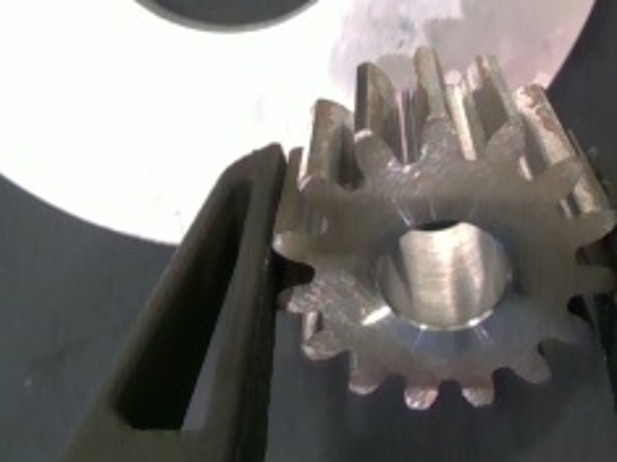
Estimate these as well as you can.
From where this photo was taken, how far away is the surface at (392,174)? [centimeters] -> ~9.8 cm
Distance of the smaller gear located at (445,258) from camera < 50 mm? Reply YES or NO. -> NO
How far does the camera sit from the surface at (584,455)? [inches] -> ~8.0 in
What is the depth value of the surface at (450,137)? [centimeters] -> ~9.7 cm
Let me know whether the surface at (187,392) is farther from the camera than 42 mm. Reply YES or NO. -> YES
